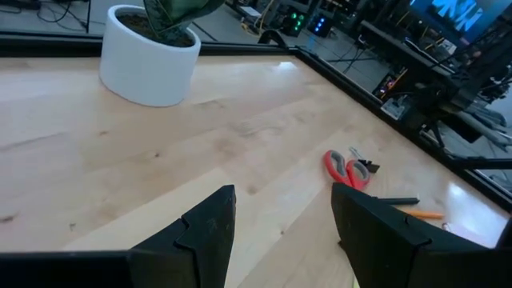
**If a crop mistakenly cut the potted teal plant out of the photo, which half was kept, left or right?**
right

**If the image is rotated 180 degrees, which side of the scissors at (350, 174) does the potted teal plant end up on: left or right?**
right

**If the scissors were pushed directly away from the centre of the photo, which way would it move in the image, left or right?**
right

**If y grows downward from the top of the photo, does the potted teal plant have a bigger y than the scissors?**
no

